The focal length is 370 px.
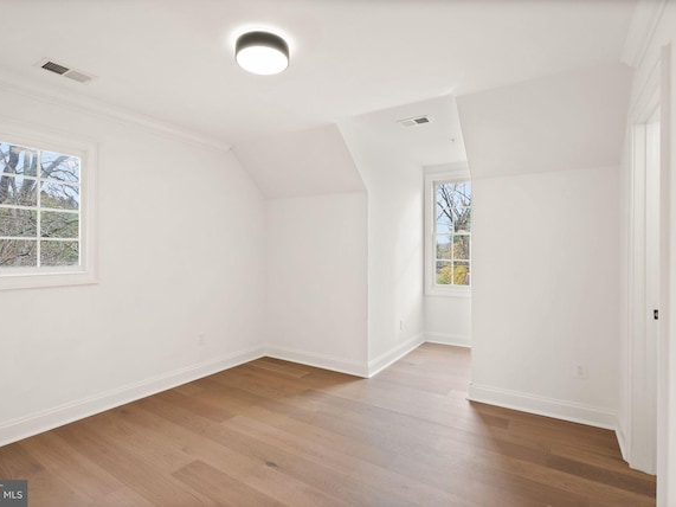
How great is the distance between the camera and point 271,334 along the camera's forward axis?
4.72 metres

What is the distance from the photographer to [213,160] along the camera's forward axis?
402 cm

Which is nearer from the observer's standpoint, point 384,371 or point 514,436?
point 514,436

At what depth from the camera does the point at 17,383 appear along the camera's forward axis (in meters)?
2.56

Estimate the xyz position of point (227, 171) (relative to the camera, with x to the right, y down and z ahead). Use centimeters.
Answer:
(-127, -95, 420)

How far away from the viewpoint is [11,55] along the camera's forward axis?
2220mm

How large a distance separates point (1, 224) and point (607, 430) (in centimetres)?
468

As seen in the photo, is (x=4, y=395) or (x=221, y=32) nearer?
(x=221, y=32)

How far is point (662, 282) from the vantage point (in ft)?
4.98

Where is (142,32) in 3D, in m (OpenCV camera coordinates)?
(-1.08, -1.22, 2.00)

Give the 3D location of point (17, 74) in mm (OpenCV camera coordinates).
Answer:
(-2202, -1230, 2452)

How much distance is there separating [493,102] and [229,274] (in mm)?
3133

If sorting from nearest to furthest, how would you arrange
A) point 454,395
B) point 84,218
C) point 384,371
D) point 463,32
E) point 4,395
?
point 463,32
point 4,395
point 84,218
point 454,395
point 384,371

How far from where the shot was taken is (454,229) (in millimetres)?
5451

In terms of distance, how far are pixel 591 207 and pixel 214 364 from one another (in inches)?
152

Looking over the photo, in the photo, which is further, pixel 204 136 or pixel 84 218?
pixel 204 136

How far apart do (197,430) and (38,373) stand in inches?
49.1

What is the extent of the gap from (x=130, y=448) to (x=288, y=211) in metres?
2.91

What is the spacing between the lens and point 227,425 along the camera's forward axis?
2.84m

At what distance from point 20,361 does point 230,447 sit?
1.64 metres

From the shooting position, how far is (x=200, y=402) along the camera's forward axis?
10.7 ft

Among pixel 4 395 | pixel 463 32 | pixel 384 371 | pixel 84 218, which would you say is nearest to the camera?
pixel 463 32

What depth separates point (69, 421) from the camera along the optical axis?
2818mm
